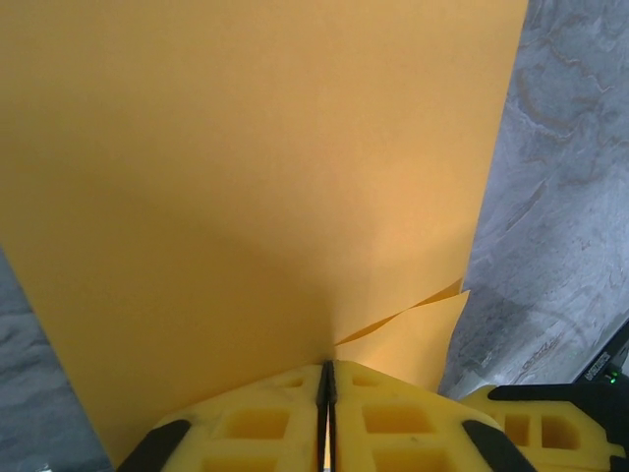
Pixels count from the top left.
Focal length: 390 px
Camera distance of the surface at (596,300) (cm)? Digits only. 25.6
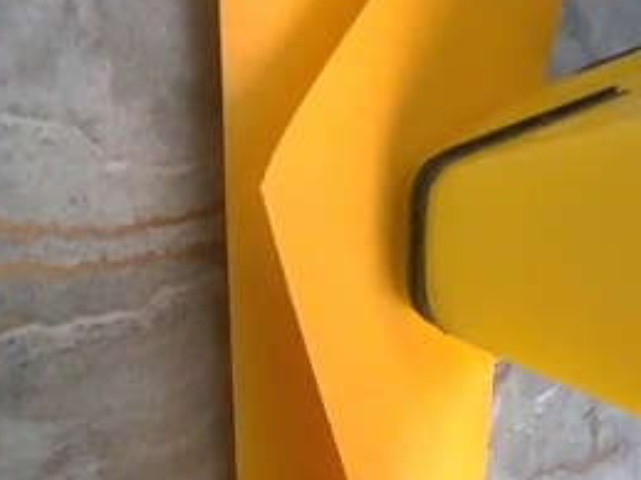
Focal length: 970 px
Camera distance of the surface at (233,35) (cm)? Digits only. 8.3
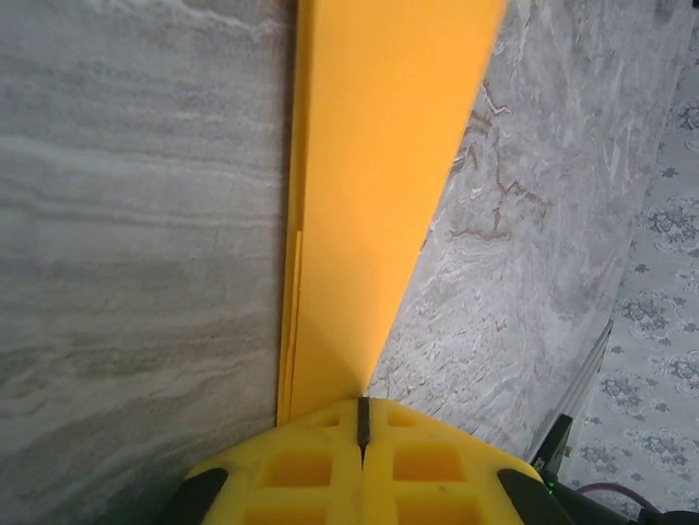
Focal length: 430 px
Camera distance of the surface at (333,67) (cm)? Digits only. 6.1
